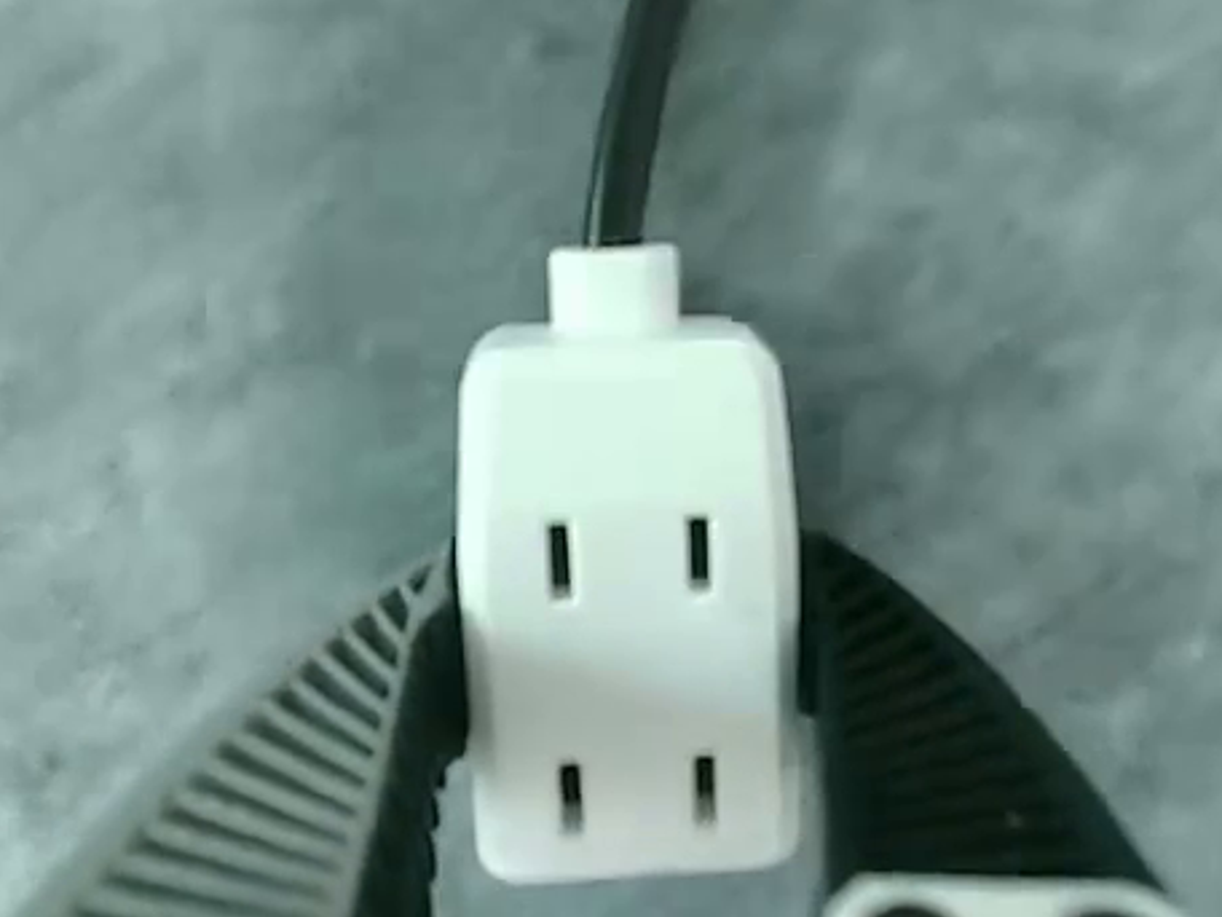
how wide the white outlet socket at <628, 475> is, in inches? Maybe 1.1 inches.
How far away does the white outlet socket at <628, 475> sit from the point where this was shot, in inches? Its depth is about 3.8 inches.
